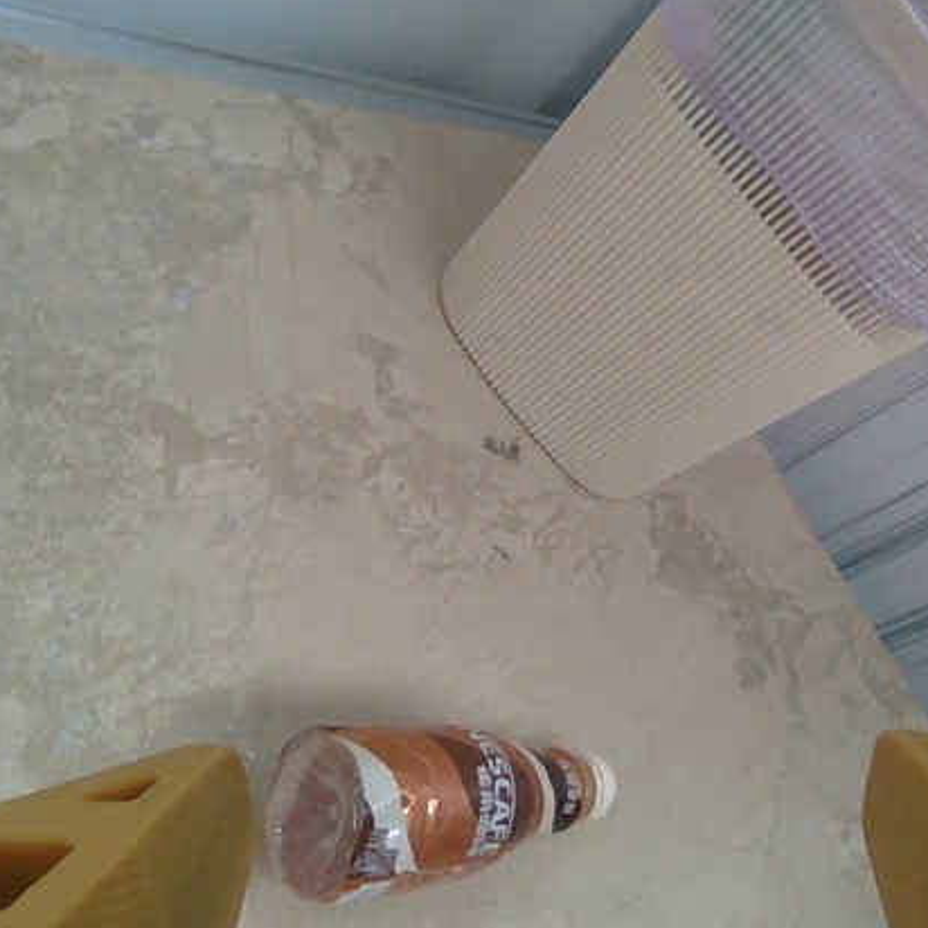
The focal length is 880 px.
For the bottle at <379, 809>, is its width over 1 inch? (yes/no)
yes
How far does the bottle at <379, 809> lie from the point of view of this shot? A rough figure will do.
11 inches
